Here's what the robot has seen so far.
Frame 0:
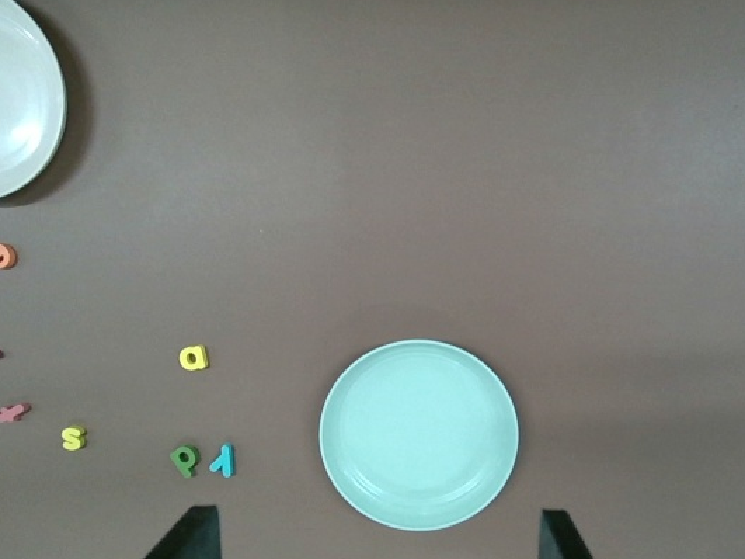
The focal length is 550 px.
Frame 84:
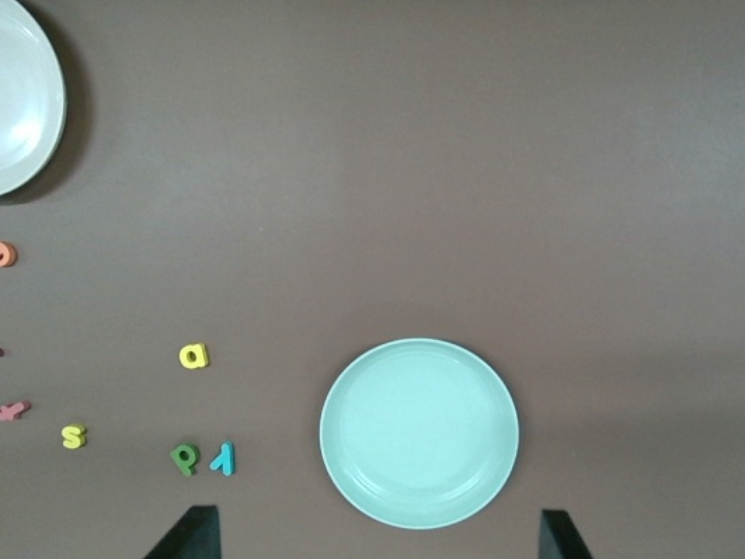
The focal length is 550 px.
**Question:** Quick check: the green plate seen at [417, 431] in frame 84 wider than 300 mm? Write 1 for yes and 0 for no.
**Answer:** 0

